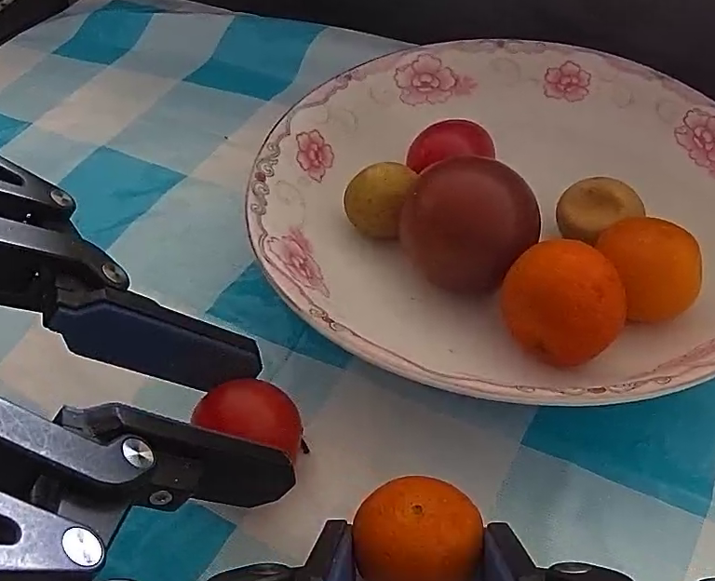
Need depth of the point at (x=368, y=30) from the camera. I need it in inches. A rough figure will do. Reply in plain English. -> Along the camera's viewing axis, the point at (x=368, y=30) is 13 inches out.
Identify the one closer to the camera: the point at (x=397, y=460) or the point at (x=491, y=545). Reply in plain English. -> Between the point at (x=397, y=460) and the point at (x=491, y=545), the one that comes first in depth is the point at (x=491, y=545).
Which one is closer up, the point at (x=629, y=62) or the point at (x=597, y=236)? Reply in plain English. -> Of the point at (x=629, y=62) and the point at (x=597, y=236), the lower depth value goes to the point at (x=597, y=236).
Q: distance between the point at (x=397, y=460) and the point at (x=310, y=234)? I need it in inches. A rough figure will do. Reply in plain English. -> A string stretched from the point at (x=397, y=460) to the point at (x=310, y=234) would measure 3 inches.
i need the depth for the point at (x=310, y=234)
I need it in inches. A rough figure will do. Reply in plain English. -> Along the camera's viewing axis, the point at (x=310, y=234) is 9 inches out.
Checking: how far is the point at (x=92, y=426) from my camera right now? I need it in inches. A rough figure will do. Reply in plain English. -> The camera sees the point at (x=92, y=426) at a depth of 5 inches.
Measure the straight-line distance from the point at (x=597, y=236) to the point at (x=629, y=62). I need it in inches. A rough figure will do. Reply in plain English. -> Straight-line distance, the point at (x=597, y=236) to the point at (x=629, y=62): 4 inches.
